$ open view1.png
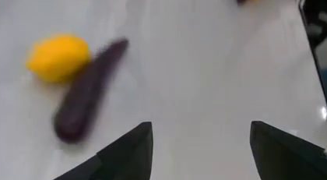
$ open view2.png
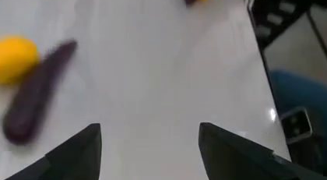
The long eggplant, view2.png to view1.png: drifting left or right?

right

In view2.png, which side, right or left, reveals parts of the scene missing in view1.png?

right

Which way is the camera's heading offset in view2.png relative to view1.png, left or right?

right

